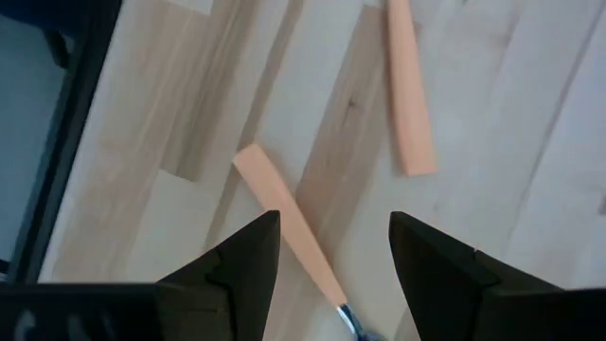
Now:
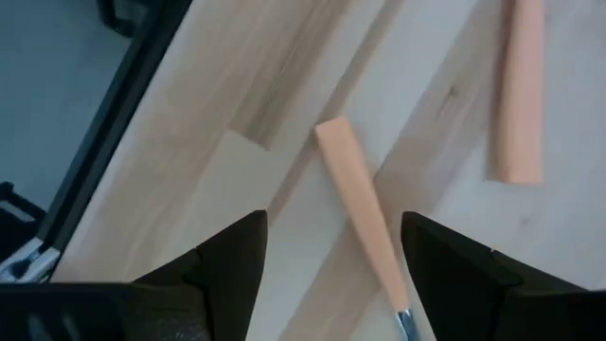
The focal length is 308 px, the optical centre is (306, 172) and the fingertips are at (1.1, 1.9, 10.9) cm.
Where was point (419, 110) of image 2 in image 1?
[325, 124]
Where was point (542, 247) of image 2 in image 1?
[457, 230]
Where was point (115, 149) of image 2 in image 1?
[61, 199]
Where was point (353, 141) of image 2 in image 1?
[270, 164]
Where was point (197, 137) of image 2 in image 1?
[133, 181]
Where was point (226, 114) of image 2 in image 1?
[155, 156]
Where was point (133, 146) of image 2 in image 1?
[77, 197]
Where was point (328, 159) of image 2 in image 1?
[250, 185]
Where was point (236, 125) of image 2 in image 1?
[166, 165]
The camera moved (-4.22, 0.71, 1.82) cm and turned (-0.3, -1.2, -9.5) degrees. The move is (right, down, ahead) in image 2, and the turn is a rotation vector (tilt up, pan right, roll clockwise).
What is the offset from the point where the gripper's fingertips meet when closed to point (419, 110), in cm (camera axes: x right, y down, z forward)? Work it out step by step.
Match in image 1: (325, 124)
Lens distortion: small
With the camera's turn undone = (325, 124) rotated by (0.3, 1.2, 9.5) degrees = (339, 127)
Shift in x = 339 - 419 = -80 px
Pixels from centre = 339 - 306 = 33 px
Depth = (focal length · move right - pixels from centre · move ahead) / shift = (308 · (-4.22) - 33 · 1.82) / (-80) = (-1299.76 - 60.06) / (-80) = -1359.82 / (-80) = 17.0 cm
Right of the camera = (x - centre x) · depth / focal length = (419 - 306) · 17.0 / 308 = 6.2 cm
Down from the camera = (y - centre y) · depth / focal length = (110 - 172) · 17.0 / 308 = -3.4 cm
Offset = (right, down, depth) - fingertips = (6.2, -3.4, 17.0) - (1.1, 1.9, 10.9) = (5.1, -5.3, 6.1) cm
Is that point where the fingertips would close? no
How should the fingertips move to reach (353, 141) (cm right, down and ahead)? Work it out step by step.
Match in image 1: (270, 164)
Lens distortion: small
With the camera's turn undone = (270, 164) rotated by (0.3, 1.2, 9.5) degrees = (278, 157)
Shift in x = 278 - 353 = -75 px
Pixels from centre = 278 - 306 = -28 px
Depth = (focal length · move right - pixels from centre · move ahead) / shift = (308 · (-4.22) - (-28) · 1.82) / (-75) = (-1299.76 - (-50.96)) / (-75) = -1248.8 / (-75) = 16.7 cm
Right of the camera = (x - centre x) · depth / focal length = (353 - 306) · 16.7 / 308 = 2.5 cm
Down from the camera = (y - centre y) · depth / focal length = (141 - 172) · 16.7 / 308 = -1.7 cm
Offset = (right, down, depth) - fingertips = (2.5, -1.7, 16.7) - (1.1, 1.9, 10.9) = (1.4, -3.6, 5.8) cm
Is that point where the fingertips would close? no
